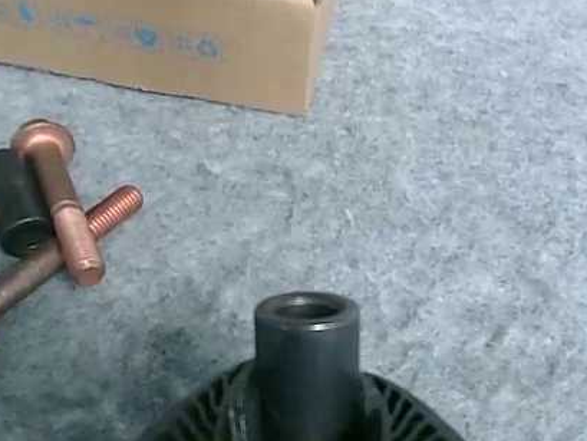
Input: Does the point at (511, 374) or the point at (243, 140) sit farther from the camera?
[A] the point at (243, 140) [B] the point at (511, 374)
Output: [A] the point at (243, 140)
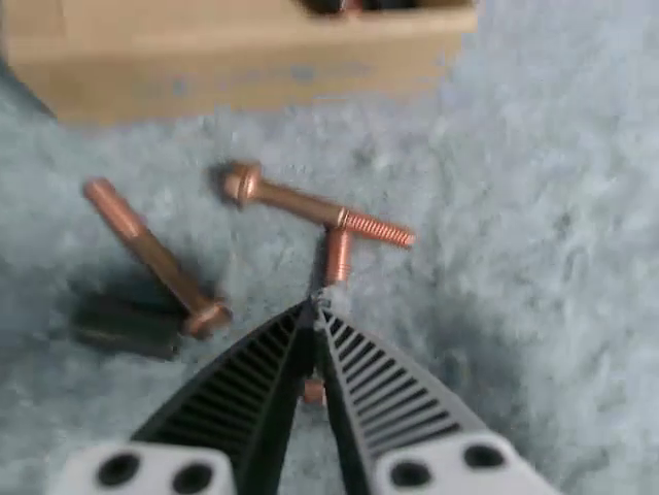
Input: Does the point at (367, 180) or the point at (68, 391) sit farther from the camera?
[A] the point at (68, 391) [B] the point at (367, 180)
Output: [B] the point at (367, 180)
